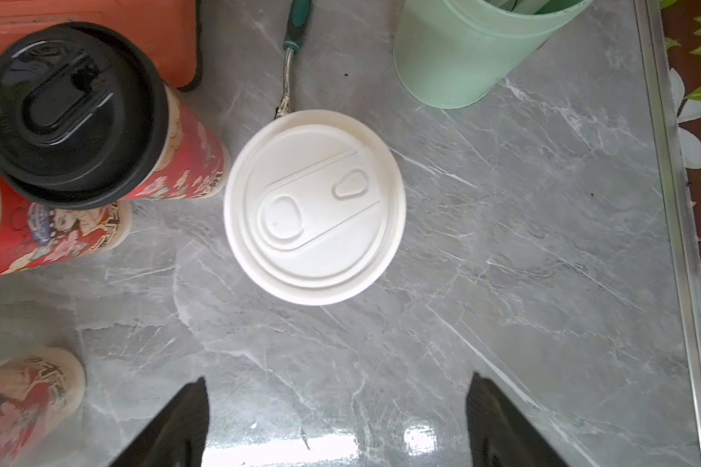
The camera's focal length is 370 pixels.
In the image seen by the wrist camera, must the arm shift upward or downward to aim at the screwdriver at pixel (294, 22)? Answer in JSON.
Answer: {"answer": "up"}
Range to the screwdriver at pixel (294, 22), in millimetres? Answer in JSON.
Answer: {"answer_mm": 339}
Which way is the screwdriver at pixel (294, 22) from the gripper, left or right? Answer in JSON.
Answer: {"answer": "left"}
